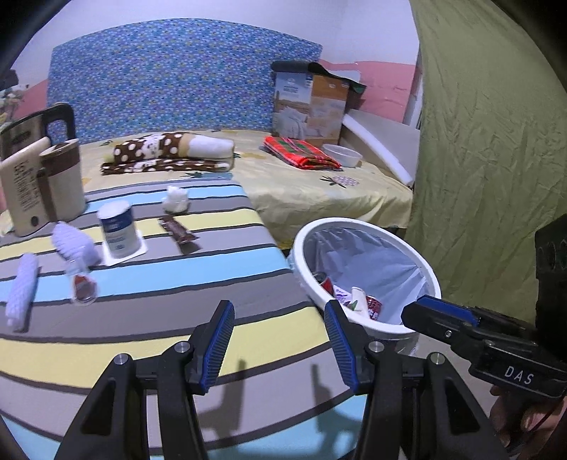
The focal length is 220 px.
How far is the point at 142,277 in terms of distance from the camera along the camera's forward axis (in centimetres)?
20.6

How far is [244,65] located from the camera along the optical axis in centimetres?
103.3

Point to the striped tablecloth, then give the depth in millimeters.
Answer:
(160, 318), 174 millimeters

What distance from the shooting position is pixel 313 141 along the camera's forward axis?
119.4 cm

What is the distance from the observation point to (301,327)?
20.0 cm

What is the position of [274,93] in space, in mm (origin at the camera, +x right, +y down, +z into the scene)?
(-45, -1048, 1212)

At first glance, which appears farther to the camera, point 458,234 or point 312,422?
point 458,234

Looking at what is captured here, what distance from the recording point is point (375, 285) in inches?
15.17

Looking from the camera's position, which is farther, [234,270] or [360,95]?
[360,95]

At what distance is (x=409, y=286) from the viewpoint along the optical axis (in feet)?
1.085

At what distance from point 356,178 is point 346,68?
1.029m

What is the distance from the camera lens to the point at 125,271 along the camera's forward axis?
0.206 m

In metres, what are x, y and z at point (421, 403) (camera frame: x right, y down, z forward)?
(0.051, 0.056, 0.051)

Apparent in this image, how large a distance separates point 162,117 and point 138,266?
4.247ft

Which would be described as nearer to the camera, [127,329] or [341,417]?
[341,417]

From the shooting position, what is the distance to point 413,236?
93.5 cm

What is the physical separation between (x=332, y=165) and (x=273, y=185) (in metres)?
0.415

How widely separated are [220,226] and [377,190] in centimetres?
74.8
